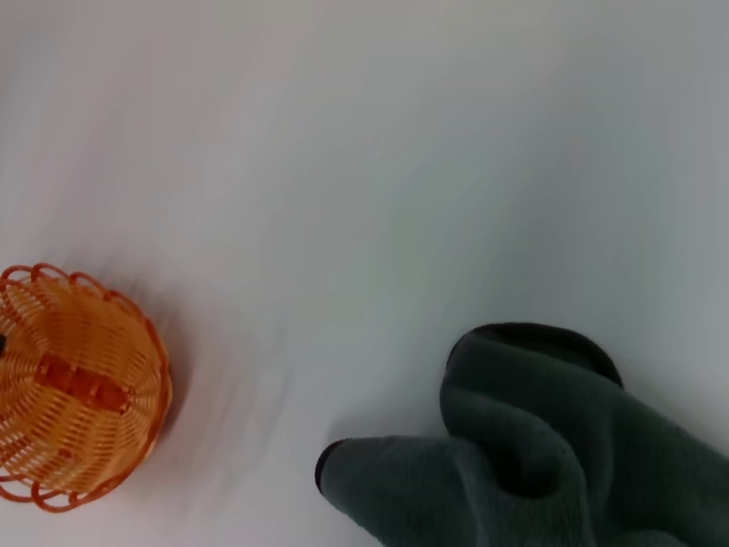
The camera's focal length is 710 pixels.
- How far would I have to move to get from the surface at (312,490) to the surface at (147,488) in a straight line in cm? Tell me briefly.
- roughly 9.0 cm
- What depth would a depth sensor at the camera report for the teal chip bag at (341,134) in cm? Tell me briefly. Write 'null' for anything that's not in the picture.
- null
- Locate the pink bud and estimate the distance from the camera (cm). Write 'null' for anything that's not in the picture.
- null
- Where in the image can you see the towel? Write 'null' for anything that's not in the picture.
- (535,456)
- Point to the basket, then give the depth in cm. Write 'null' for anything that's not in the picture.
- (74,382), 39.0 cm
